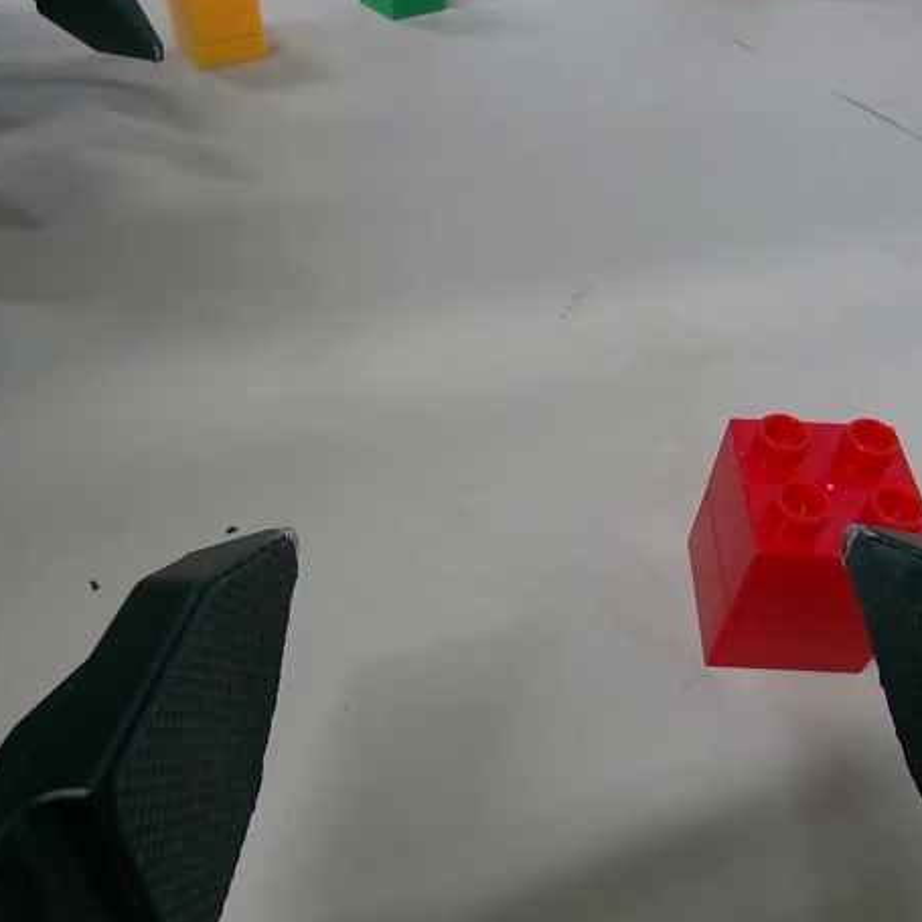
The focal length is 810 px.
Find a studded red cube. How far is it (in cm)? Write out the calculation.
Location: (793, 479)
Opposite edges: (805, 669), (816, 424)
Span in pixels = sqrt((816 - 805)**2 + (669 - 424)**2) = 245 px
Actual span ~ 4.2 cm
Distance = focal length * actual span / span in pixels = 810 * 4.2 / 245 = 13.9 cm
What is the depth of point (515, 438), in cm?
17.7
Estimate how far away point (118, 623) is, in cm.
7.0
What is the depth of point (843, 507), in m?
0.128
